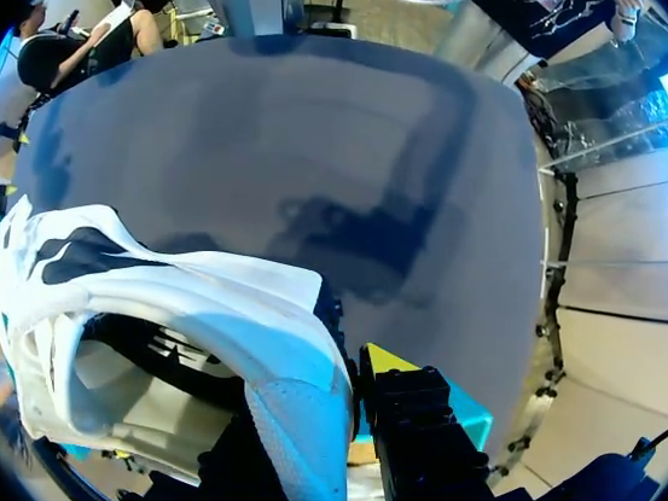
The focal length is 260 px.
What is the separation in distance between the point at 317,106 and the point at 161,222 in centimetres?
32.5

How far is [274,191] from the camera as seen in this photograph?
0.37 m

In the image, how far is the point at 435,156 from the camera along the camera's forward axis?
15.65 inches

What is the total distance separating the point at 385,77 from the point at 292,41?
0.20 m

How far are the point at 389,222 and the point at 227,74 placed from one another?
41.1 centimetres

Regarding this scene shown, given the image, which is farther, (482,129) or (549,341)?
(549,341)

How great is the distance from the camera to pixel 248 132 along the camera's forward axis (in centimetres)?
37.1

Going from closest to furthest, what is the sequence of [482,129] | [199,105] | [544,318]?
[199,105]
[482,129]
[544,318]

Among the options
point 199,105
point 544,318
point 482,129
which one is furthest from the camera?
point 544,318

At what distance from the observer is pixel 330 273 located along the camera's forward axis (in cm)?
37.4

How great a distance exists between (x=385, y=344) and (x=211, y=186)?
0.37 m

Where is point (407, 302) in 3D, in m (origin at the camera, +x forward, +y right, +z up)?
(0.384, 0.115, -0.082)

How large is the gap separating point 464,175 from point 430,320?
0.857ft

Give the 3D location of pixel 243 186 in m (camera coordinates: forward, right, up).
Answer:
(0.367, -0.140, 0.098)

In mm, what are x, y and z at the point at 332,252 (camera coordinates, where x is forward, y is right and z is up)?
(376, -2, -4)

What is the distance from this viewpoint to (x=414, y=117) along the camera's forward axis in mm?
397

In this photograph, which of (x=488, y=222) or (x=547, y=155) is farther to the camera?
(x=547, y=155)

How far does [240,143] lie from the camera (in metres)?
0.37

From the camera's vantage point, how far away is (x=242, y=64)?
37.2cm

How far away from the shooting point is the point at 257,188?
1.212ft

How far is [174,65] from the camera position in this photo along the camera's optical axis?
0.36 metres

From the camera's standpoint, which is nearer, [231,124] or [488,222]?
[231,124]

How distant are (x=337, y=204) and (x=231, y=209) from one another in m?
0.16
